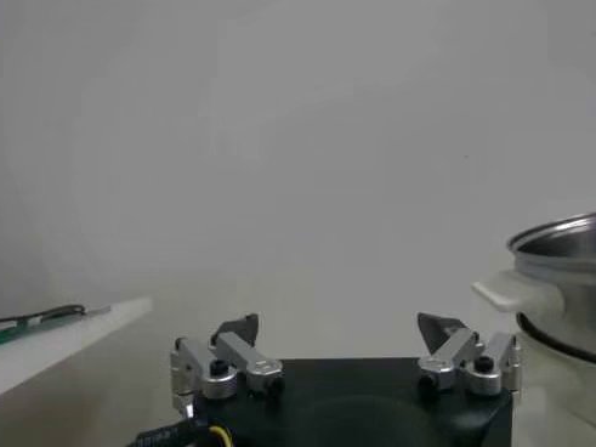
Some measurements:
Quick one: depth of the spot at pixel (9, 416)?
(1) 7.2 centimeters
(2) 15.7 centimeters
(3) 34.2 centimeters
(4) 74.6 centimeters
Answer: 4
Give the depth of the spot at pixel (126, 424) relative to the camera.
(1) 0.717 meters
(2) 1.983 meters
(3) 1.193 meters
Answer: 1
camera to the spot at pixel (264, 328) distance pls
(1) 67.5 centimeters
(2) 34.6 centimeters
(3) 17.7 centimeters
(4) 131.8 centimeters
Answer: 1
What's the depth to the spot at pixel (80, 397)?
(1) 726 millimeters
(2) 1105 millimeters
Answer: 1
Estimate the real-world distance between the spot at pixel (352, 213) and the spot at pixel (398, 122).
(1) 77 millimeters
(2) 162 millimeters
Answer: 2
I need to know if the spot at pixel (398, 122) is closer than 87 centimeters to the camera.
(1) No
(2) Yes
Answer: 2
